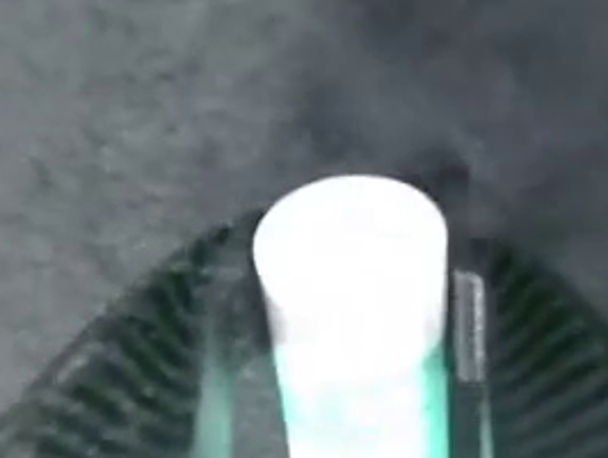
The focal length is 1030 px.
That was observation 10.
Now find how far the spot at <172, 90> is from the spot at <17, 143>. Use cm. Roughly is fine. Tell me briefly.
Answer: About 2 cm, straight-line.
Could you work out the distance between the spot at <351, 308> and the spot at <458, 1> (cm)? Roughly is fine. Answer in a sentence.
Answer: My estimate is 4 cm.
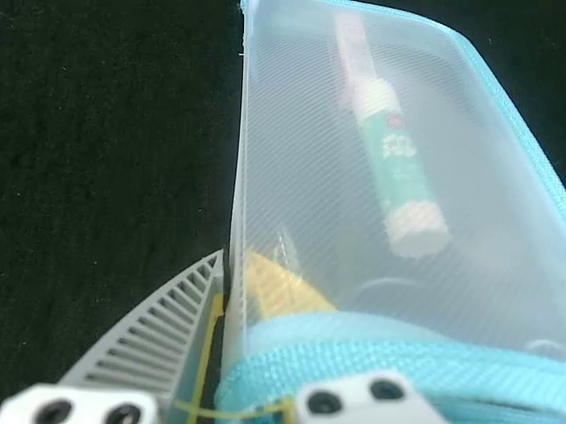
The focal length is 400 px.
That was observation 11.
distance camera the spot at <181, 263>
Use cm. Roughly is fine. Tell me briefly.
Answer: Depth: 21 cm.
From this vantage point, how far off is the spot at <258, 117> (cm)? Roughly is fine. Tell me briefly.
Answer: Estimated at 22 cm.
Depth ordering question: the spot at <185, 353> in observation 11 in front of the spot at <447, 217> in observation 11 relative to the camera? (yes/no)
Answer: yes
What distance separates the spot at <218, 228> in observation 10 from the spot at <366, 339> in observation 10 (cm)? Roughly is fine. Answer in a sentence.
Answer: My estimate is 3 cm.
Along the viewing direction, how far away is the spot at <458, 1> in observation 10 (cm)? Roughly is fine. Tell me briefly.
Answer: Somewhere near 11 cm.
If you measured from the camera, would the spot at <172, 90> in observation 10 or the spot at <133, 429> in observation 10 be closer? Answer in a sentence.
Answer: The spot at <133, 429> in observation 10 is nearer.
